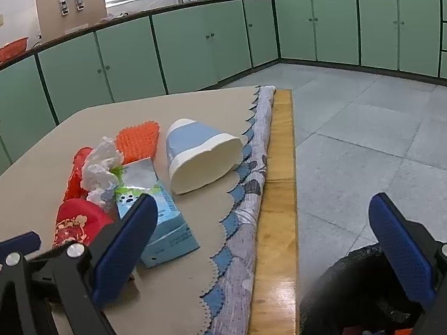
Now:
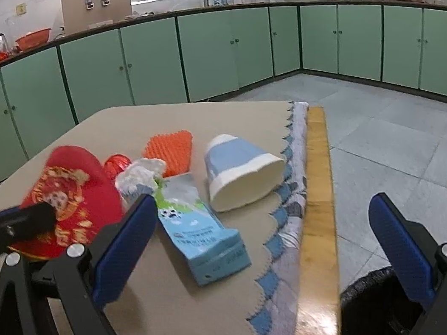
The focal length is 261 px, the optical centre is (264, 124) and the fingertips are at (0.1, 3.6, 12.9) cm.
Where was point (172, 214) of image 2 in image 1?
[129, 199]
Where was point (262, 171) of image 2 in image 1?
[215, 150]
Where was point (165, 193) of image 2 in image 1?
[125, 179]
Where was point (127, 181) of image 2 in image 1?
[89, 170]
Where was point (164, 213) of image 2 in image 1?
[122, 199]
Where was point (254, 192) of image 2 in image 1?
[212, 172]
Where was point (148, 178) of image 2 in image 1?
[109, 165]
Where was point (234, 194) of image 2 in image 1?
[191, 175]
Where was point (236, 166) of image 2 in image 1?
[192, 147]
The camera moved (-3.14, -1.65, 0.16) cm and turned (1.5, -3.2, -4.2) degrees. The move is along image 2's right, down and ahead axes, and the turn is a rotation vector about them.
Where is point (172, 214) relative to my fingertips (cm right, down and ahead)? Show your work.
Same point in image 1: (129, 199)
Lens distortion: too large to triangulate
Depth by eye ≈ 21.9 cm
Right of the camera ≈ -8.5 cm
Down from the camera ≈ 8.3 cm
From the fingertips = (right, down, depth) - fingertips = (-8.5, 8.3, 21.9) - (0.1, 3.6, 12.9) = (-8.6, 4.7, 9.0) cm
Between the fingers? no
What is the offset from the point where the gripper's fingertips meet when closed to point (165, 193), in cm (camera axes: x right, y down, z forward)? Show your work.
Same point in image 1: (125, 179)
Lens distortion: too large to triangulate
Depth by eye ≈ 23.6 cm
Right of the camera ≈ -9.8 cm
Down from the camera ≈ 6.7 cm
From the fingertips = (right, down, depth) - fingertips = (-9.8, 6.7, 23.6) - (0.1, 3.6, 12.9) = (-9.9, 3.1, 10.7) cm
Between the fingers? no
